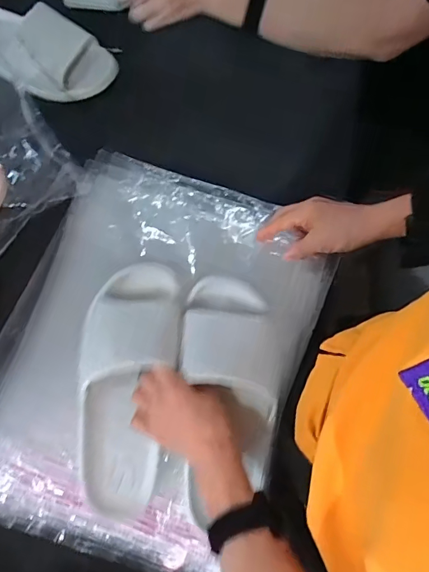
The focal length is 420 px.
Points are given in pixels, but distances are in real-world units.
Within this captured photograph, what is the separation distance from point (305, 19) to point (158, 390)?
1.616ft

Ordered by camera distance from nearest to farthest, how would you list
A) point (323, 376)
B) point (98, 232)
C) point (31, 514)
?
point (323, 376), point (31, 514), point (98, 232)

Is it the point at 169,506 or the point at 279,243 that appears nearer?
the point at 169,506

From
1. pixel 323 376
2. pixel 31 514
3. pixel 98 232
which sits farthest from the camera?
pixel 98 232

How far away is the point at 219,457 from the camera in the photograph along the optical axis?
35.9cm

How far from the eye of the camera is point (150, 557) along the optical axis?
1.421 feet

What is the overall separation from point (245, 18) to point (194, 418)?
51.3 centimetres

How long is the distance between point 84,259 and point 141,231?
0.257ft

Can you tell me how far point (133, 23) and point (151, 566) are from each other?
0.690 m

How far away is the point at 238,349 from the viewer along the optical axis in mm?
431

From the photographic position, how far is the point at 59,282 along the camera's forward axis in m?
0.486

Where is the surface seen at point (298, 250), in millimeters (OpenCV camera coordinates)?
(96, -40, 487)

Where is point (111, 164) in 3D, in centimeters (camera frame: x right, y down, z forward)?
(-13.2, -15.3, 52.8)

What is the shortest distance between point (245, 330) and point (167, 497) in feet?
0.667

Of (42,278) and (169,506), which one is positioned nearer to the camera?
(169,506)

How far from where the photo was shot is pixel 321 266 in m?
0.517

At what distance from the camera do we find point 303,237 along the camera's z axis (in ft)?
1.647

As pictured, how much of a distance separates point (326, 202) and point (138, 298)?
0.780 ft

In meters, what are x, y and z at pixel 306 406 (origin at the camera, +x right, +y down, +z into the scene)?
(0.084, 0.112, 0.387)

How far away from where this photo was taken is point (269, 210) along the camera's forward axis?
0.541 meters

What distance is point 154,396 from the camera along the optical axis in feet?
1.321

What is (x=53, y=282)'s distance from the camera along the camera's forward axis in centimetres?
48.5

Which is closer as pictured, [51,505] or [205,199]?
[51,505]
